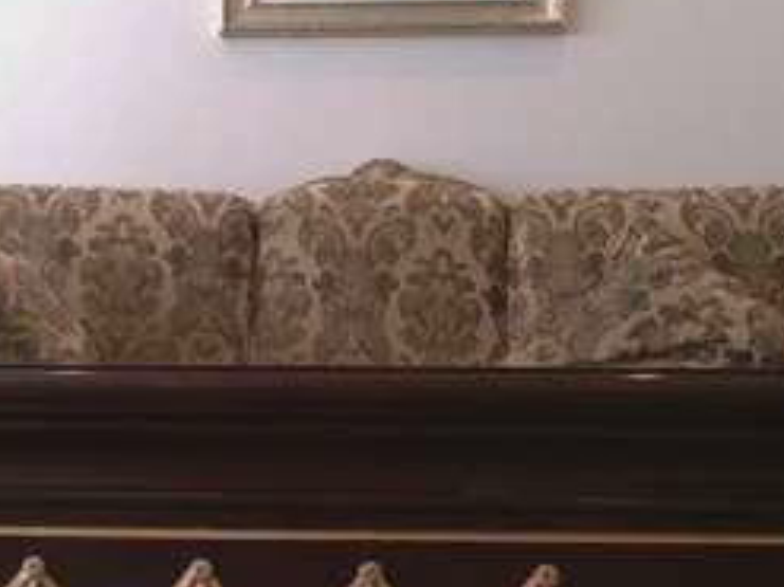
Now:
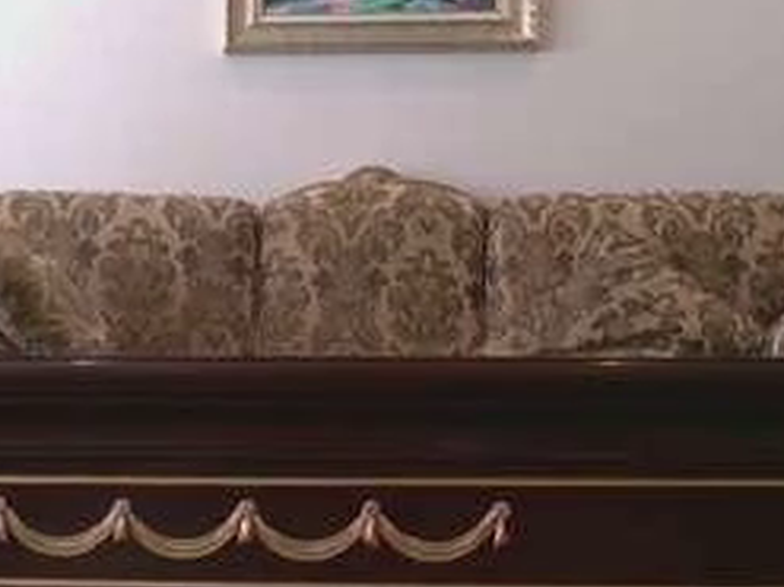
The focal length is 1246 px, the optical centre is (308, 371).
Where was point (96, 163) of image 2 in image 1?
[79, 157]
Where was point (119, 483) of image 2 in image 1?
[28, 536]
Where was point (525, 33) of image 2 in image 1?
[550, 14]
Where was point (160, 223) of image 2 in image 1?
[147, 221]
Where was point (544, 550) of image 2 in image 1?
out of view
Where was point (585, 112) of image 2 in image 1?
[616, 101]
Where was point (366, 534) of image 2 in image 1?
out of view
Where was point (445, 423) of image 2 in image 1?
[471, 457]
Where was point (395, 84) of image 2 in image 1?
[407, 70]
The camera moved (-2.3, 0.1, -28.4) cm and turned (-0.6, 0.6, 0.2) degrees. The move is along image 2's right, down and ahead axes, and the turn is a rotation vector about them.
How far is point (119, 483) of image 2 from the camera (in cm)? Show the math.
Match in image 1: (28, 536)
Lens distortion: small
Without the rotation = (28, 536) rotated by (0.6, -0.6, -0.2) degrees = (15, 524)
Disparity in x = 15 - 119 = -104 px
Pixels from centre = 15 - 308 = -293 px
Depth = (focal length * move right - pixels from centre * move ahead) / disparity = (1246 * (-2.3) - (-293) * (-28.4)) / (-104) = (-2865.8 - 8321.2) / (-104) = -11187 / (-104) = 107.6 cm
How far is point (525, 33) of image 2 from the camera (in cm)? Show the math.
Match in image 1: (550, 14)
Lens distortion: small
Without the rotation = (550, 14) rotated by (0.6, -0.6, -0.2) degrees = (536, 0)
Disparity in y = 0 - 33 = -33 px
Pixels from centre = 0 - 371 = -371 px
Depth = (focal length * move down - pixels from centre * move ahead) / disparity = (1246 * 0.1 - (-371) * (-28.4)) / (-33) = (124.6 - 10536.4) / (-33) = -10411.8 / (-33) = 315.5 cm
